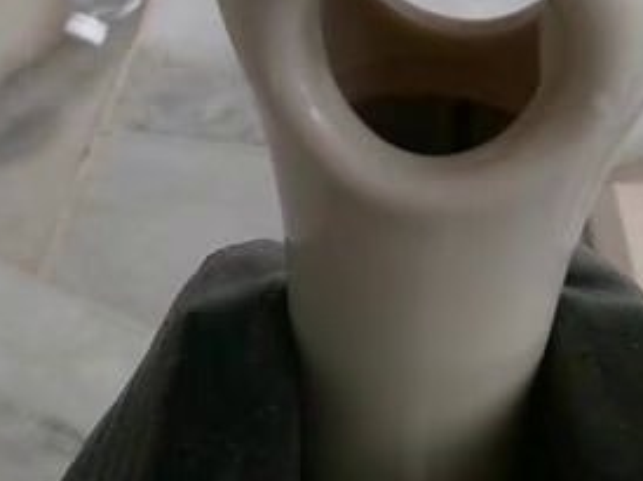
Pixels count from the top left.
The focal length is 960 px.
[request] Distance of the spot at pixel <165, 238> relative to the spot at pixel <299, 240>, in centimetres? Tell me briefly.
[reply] About 62.9 cm apart.
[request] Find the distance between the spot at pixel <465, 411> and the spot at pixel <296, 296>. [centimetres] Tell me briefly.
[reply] About 1.5 cm.
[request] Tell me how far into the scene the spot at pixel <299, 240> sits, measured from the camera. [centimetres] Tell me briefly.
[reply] The depth is 6.6 cm.
